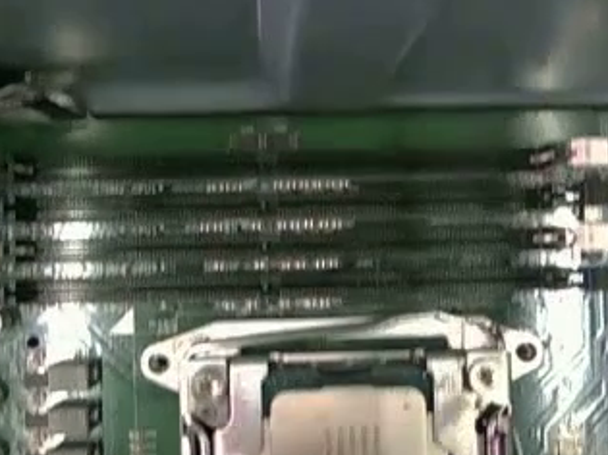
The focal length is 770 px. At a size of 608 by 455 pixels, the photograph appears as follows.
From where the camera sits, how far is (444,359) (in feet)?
0.64

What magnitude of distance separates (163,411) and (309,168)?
0.07m

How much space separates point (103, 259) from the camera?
196 mm

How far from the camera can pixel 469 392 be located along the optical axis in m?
0.19

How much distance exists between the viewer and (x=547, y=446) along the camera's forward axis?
200mm

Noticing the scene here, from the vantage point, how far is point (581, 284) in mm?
187

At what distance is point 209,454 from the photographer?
0.628 ft

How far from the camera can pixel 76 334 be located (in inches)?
7.71

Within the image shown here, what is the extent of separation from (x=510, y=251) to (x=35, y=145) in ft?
0.41

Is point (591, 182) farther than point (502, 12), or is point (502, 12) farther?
point (591, 182)

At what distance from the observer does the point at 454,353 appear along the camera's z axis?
0.19 m

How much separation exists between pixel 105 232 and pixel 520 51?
110 millimetres

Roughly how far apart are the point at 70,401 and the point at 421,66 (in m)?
0.12

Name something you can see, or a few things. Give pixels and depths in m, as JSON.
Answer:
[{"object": "cpu", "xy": [352, 427], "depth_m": 0.190}]

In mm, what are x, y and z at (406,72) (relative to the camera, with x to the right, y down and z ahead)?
(22, -34, 166)

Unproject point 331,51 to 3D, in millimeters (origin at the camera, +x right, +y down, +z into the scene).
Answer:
(5, -34, 146)

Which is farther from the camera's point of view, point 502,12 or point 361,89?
point 361,89

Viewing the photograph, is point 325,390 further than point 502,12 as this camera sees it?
Yes
